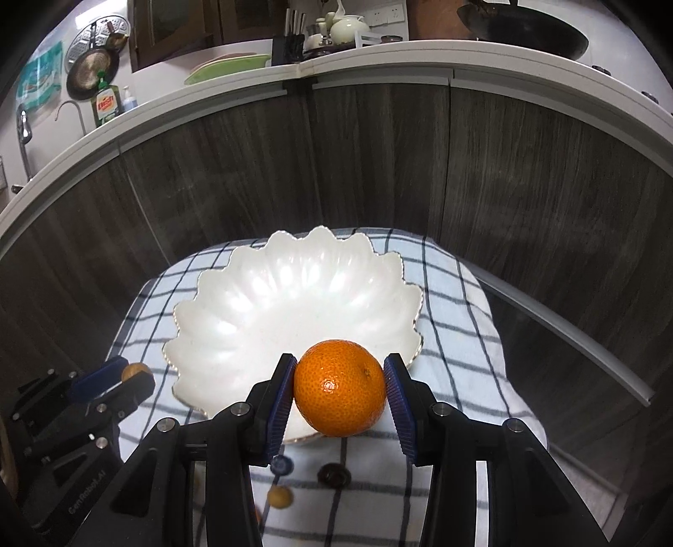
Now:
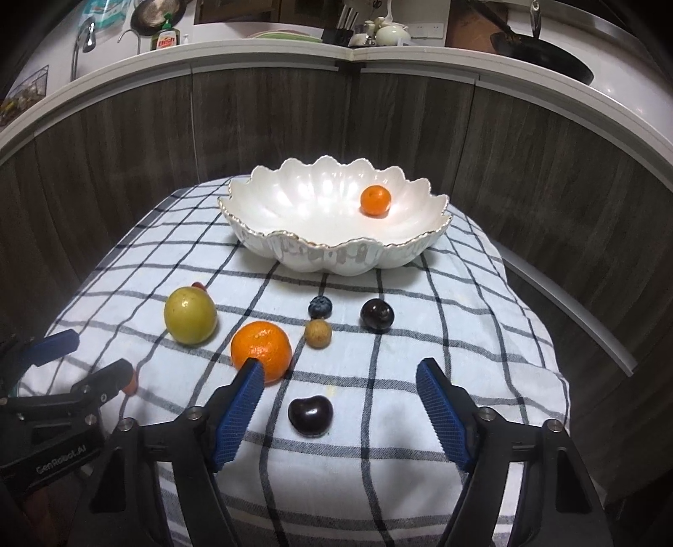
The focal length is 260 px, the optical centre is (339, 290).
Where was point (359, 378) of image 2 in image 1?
[319, 533]
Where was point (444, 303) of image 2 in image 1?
hidden
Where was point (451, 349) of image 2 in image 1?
[413, 499]
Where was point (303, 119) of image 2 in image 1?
[260, 160]
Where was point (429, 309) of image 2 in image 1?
[396, 453]
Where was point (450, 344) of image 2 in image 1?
[413, 494]
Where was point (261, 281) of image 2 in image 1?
hidden
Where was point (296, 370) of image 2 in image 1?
[267, 525]
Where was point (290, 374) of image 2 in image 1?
[263, 528]
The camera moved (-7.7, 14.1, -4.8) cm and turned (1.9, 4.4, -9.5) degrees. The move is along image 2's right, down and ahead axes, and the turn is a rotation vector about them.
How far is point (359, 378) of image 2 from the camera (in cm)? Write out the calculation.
Same point in image 1: (319, 533)
Lens distortion: too large to triangulate
Depth ≈ 18.6 cm
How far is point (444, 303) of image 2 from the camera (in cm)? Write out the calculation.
Same point in image 1: hidden, so can't triangulate
Depth ≈ 25.0 cm
